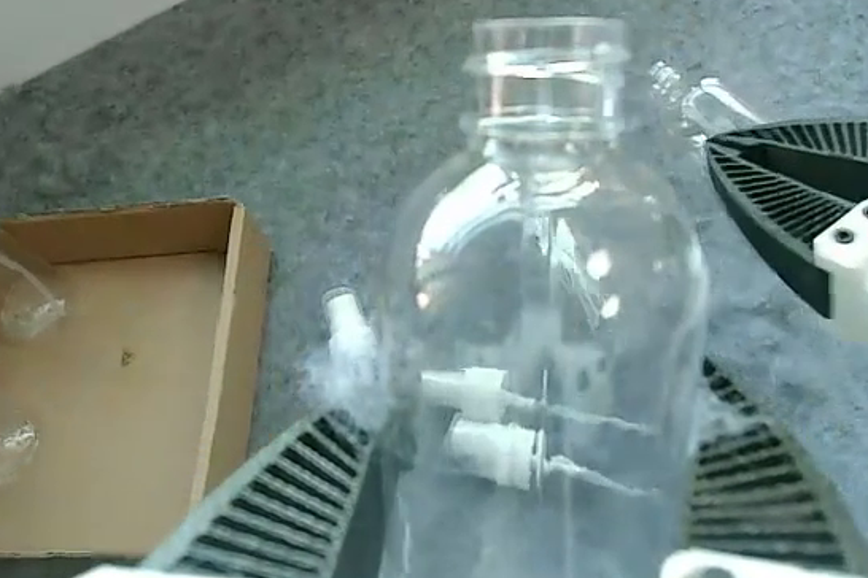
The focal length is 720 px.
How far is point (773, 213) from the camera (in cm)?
20.1
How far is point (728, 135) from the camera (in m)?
0.231
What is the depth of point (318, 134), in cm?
40.3
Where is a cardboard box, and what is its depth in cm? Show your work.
Location: (137, 388)
Edge pixels: (104, 211), (104, 554)
Size in pixels = 554 - 211 = 343 px
Real size ~ 15.5 cm
Distance = focal length * real size / size in pixels = 720 * 15.5 / 343 = 32.5 cm
